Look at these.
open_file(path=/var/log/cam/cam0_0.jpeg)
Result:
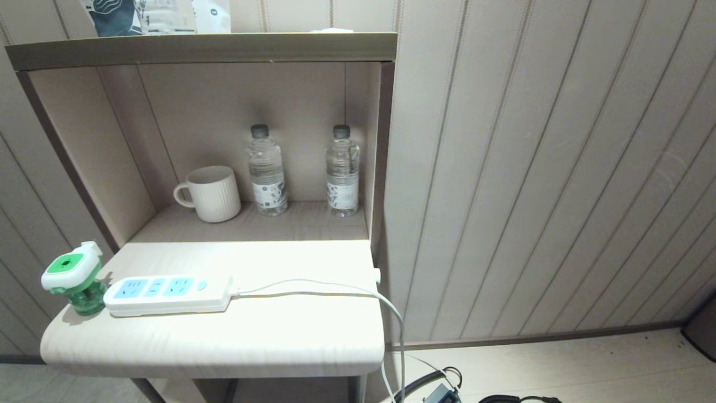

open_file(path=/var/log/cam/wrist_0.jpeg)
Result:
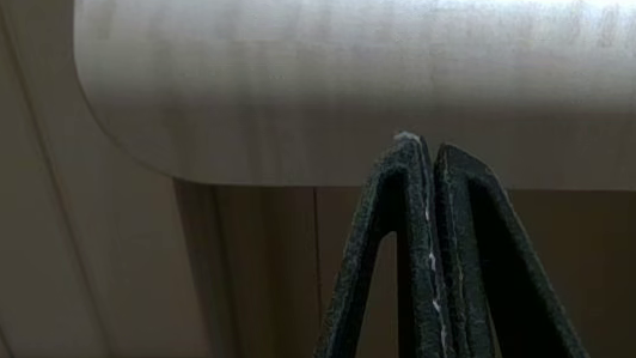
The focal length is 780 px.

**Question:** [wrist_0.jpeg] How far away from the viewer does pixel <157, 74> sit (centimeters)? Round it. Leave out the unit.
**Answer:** 25

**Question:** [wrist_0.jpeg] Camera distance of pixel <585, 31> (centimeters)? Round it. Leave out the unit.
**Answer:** 23

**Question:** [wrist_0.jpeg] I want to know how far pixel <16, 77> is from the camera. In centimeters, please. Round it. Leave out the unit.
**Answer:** 76

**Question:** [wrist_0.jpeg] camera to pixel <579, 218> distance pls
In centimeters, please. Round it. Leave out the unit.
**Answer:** 74

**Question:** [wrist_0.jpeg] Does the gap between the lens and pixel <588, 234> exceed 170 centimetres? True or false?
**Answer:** False

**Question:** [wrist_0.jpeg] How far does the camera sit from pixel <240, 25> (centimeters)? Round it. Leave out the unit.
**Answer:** 24

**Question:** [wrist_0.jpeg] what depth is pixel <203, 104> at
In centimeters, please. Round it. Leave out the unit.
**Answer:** 25

